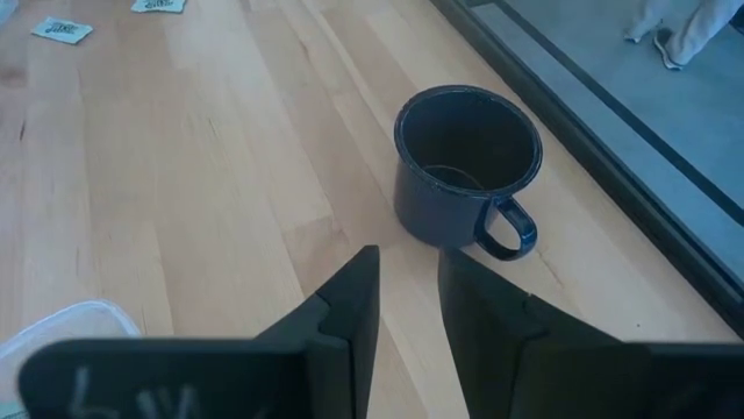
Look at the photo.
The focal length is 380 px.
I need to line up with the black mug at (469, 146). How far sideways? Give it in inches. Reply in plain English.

Centering the tool tip on the black mug at (469, 146) calls for a sideways translation of 2.7 in to the right.

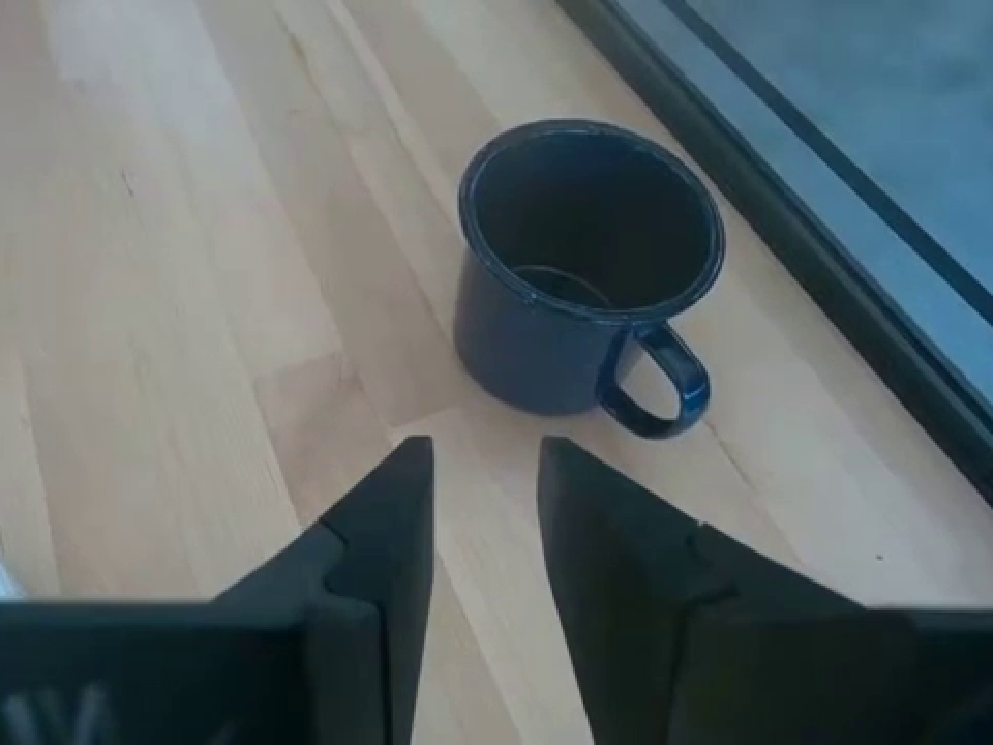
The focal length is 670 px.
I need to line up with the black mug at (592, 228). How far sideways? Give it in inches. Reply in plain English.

Centering the tool tip on the black mug at (592, 228) calls for a sideways translation of 2.7 in to the right.

